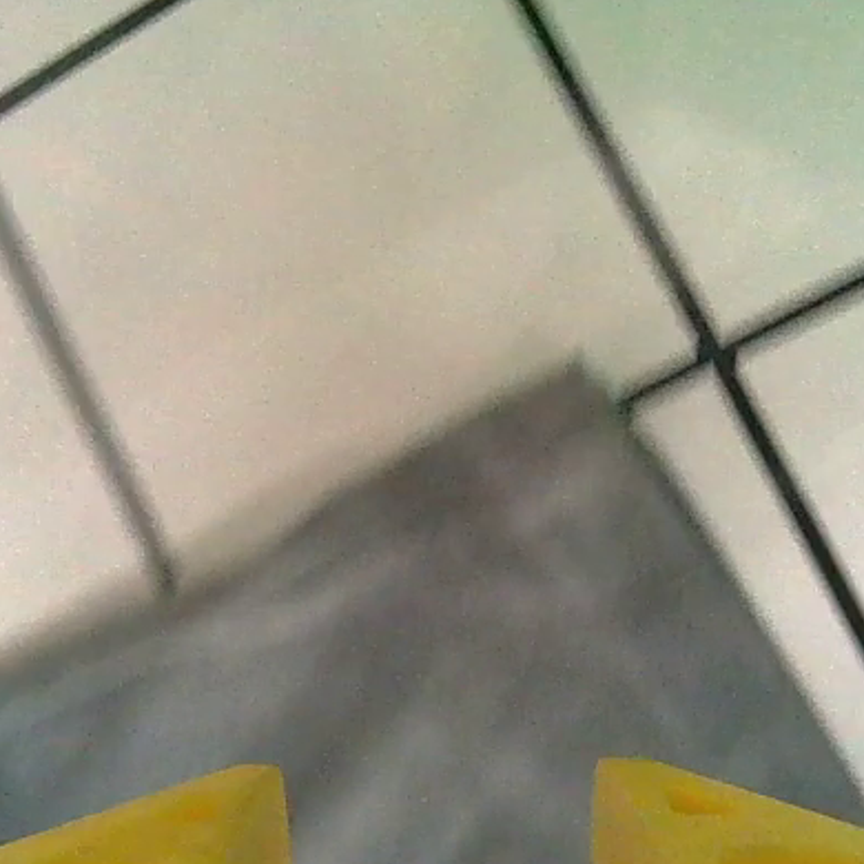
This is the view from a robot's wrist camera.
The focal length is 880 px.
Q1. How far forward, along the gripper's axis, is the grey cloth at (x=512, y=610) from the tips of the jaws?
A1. 2.1 inches

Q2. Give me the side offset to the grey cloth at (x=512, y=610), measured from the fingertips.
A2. right by 0.5 inches

